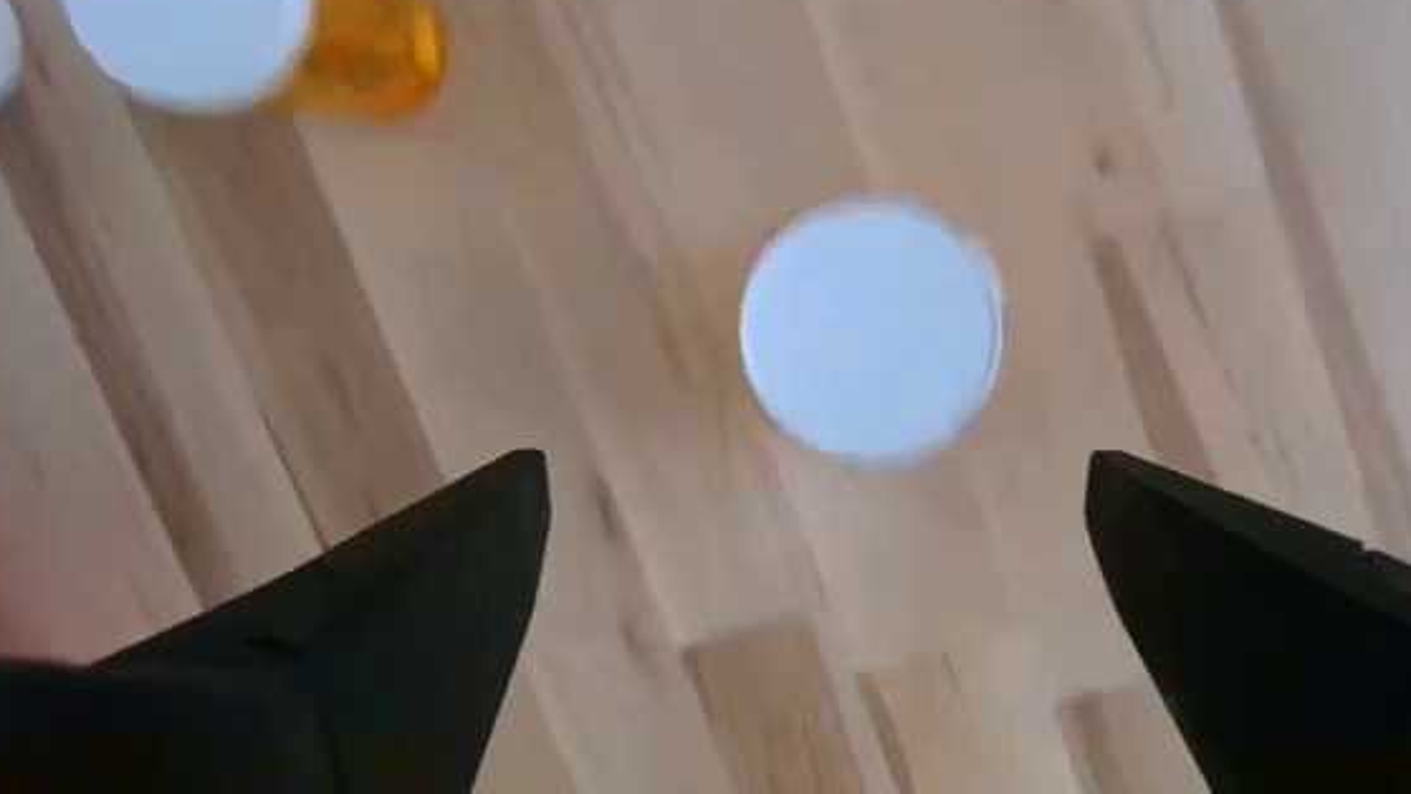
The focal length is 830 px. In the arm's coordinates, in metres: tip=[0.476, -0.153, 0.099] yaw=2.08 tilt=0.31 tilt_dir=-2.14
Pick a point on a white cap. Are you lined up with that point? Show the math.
White cap: at (871, 329)
Where the gripper would land: (842, 431)
Error right in the image ≈ 0.004 m
Error up in the image ≈ 0.018 m
Image right, in the arm's axes = (cos(yaw), sin(yaw)) = (cos(2.08), sin(2.08)) = (-0.487, 0.873)
Image up, in the arm's axes = (-sin(yaw), cos(yaw)) = (-0.873, -0.487)
Move = error right × image right + error up × image up = 0.004 × (-0.487, 0.873) + 0.018 × (-0.873, -0.487) = (-0.018, -0.005) m
New position = tip + move = (0.476, -0.153) + (-0.018, -0.005) = (0.458, -0.158) m
Length of the move = √((-0.018)² + (-0.005)²) = 0.019 m
Lined up (within 0.02 m)? 0.019 < 0.02, so yes
